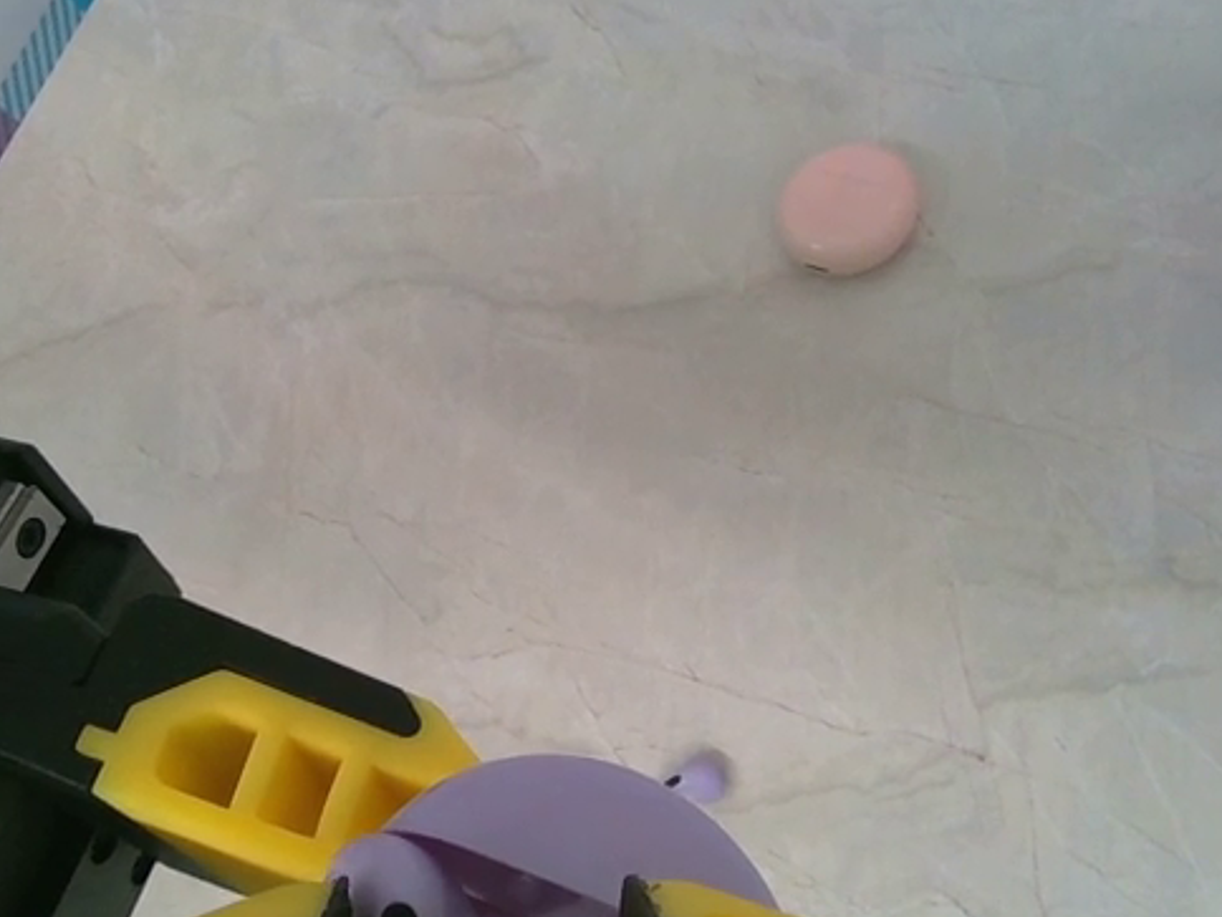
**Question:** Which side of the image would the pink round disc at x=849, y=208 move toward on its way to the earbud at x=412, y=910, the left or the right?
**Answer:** left

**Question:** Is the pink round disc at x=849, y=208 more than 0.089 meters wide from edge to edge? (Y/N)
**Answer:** N

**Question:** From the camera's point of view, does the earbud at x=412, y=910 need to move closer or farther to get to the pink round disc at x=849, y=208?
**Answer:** farther

